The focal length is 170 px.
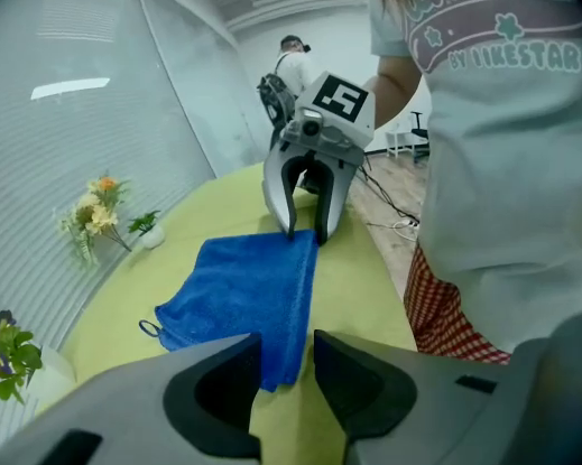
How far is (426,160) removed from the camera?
2.279 meters

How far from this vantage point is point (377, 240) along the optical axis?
125.0 cm

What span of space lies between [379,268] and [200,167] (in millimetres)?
994

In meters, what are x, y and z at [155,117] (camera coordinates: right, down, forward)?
(-0.595, -0.539, 0.562)

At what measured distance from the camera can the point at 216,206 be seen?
1.391 ft

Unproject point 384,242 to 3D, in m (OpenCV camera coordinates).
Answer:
(0.710, 0.067, 1.211)

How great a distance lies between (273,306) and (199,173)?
0.930 meters

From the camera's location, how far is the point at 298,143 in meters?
0.190

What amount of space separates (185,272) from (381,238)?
4.439ft

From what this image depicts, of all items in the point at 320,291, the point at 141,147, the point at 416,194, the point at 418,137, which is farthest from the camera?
the point at 418,137

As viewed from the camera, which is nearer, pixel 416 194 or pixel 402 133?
pixel 416 194

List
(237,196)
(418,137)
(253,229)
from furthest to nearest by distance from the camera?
1. (418,137)
2. (237,196)
3. (253,229)

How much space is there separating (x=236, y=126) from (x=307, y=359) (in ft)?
5.849

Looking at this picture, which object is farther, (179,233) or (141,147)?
(141,147)

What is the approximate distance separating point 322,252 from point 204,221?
0.302 metres

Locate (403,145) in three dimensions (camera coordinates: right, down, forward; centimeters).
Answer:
(203.5, -162.3, 265.6)

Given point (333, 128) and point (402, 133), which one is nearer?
point (333, 128)

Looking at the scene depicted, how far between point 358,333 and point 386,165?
299.1cm

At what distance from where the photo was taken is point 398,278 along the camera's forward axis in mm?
938

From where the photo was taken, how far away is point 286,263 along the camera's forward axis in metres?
0.167

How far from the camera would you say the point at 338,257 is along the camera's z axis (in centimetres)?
17.4

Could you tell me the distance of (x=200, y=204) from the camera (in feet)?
1.663

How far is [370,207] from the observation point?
162.5 centimetres
